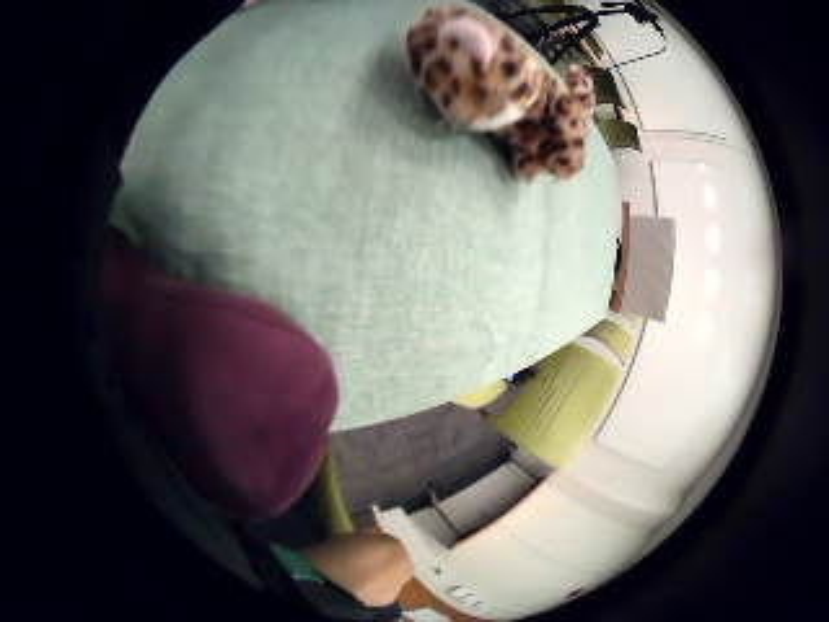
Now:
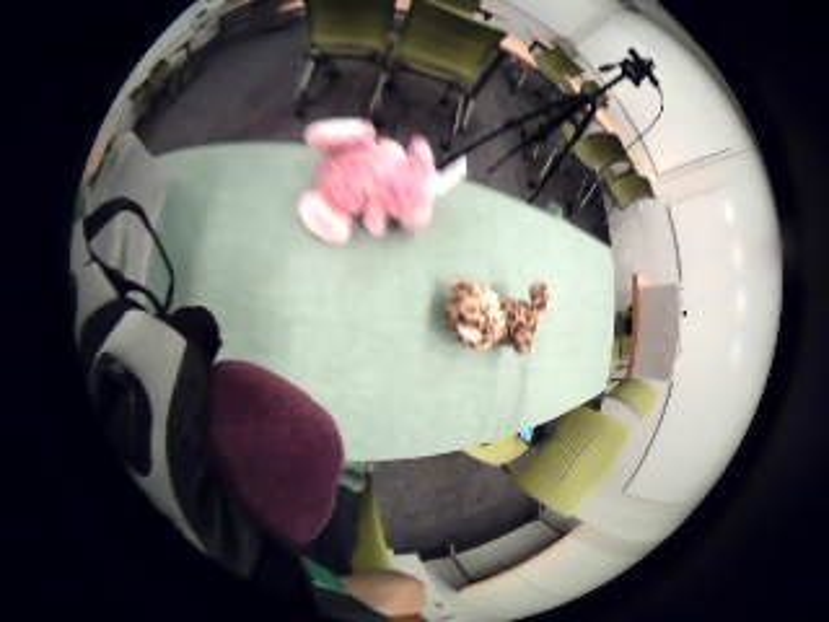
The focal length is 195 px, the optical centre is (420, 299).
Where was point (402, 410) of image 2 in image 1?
[281, 274]
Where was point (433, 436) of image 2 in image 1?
[384, 361]
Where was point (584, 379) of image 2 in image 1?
[595, 291]
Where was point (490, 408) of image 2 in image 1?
[505, 296]
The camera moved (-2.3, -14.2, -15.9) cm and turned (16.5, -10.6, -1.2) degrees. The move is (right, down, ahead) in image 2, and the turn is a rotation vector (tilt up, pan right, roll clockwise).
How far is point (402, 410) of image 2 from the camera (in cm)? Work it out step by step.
Match in image 1: (281, 274)
Lens distortion: too large to triangulate
Estimated depth ~ 24.4 cm
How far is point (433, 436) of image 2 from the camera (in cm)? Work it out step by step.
Match in image 1: (384, 361)
Lens distortion: too large to triangulate
Estimated depth ~ 25.7 cm
